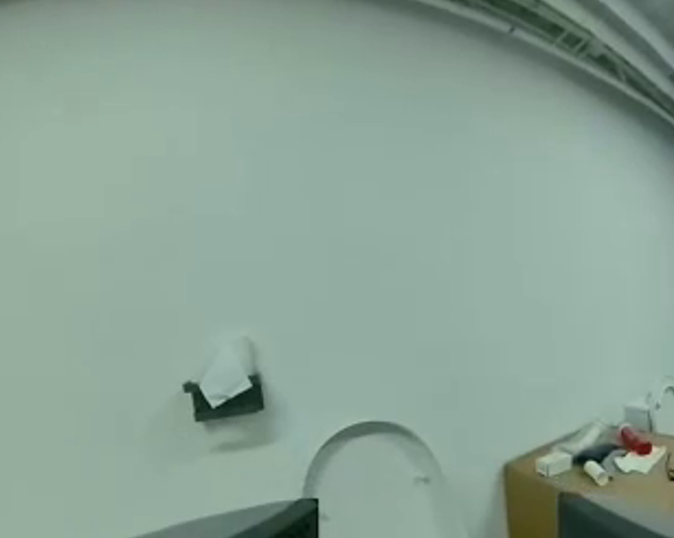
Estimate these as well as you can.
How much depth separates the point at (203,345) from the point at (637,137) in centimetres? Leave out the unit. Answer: 79.6
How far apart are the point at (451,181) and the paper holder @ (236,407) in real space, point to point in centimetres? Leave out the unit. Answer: 95.8
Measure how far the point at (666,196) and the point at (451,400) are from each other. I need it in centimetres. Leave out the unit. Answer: 223.9
